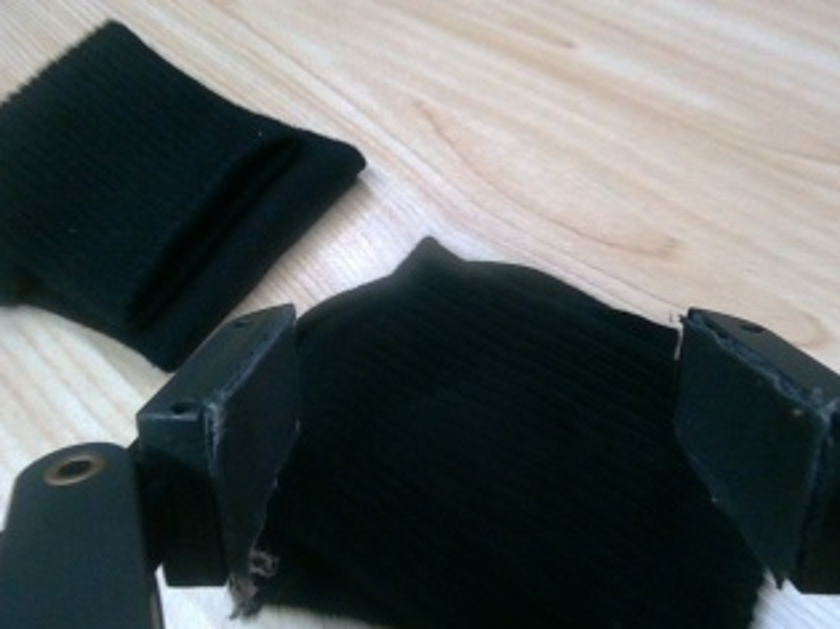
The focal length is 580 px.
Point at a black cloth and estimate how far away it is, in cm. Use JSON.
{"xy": [124, 193], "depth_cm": 14.8}
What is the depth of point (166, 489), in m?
0.07
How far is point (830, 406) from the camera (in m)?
0.07
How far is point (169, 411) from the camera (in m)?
0.07
